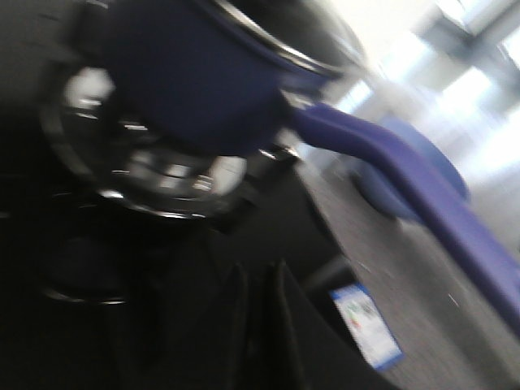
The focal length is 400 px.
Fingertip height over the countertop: 136 mm
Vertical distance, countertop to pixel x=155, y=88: 86 mm
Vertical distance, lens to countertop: 223 mm
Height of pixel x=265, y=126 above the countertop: 101 mm
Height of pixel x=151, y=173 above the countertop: 15 mm
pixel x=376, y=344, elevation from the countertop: 0 mm
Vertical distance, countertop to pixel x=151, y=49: 104 mm
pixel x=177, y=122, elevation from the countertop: 76 mm
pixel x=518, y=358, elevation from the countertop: 0 mm
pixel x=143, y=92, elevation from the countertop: 78 mm
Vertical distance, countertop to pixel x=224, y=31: 140 mm
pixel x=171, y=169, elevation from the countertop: 21 mm
